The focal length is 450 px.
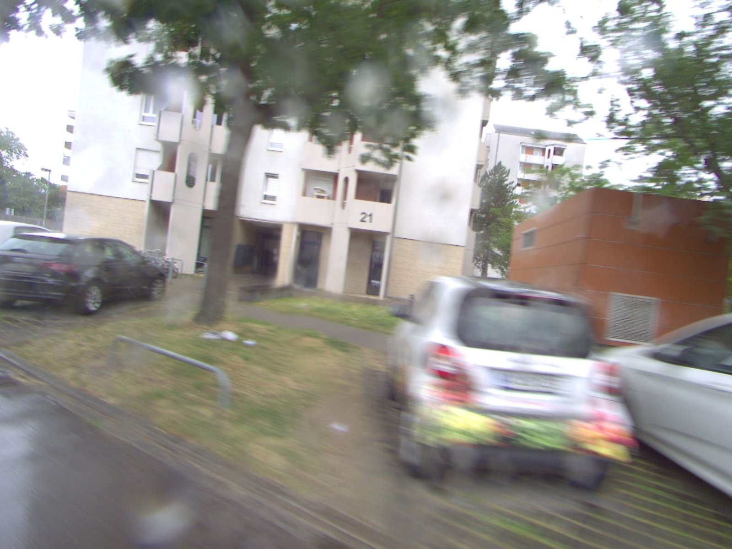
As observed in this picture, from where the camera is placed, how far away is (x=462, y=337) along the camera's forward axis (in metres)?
3.27

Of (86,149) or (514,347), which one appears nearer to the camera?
(514,347)

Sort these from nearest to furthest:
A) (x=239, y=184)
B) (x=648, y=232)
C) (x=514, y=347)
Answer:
(x=514, y=347) < (x=239, y=184) < (x=648, y=232)

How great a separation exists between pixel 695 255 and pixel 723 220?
1.60 metres

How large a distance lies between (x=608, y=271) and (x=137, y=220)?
2093 cm

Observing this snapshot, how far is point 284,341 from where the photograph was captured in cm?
713

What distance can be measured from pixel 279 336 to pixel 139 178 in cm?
2417

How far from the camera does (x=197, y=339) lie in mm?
6441

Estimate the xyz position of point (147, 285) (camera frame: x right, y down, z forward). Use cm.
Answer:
(-502, 26, 1081)

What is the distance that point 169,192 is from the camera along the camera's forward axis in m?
21.3

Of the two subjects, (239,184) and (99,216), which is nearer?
(239,184)

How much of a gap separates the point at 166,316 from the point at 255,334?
2575 mm

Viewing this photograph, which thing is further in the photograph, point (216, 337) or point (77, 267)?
point (77, 267)

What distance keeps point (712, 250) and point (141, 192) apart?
22.7 meters

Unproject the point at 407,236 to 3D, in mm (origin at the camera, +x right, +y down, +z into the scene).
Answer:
(2151, -1888, 23159)

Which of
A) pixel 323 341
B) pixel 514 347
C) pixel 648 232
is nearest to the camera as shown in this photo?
pixel 514 347

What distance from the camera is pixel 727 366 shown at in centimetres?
363

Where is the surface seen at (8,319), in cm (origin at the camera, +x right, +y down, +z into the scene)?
(-576, 71, 771)

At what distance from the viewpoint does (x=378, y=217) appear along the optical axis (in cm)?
2135

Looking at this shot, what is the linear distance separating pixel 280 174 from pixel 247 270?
5743 millimetres

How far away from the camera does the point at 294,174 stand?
23.7m

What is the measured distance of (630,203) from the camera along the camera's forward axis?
9.73 m

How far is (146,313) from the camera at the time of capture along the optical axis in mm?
9639
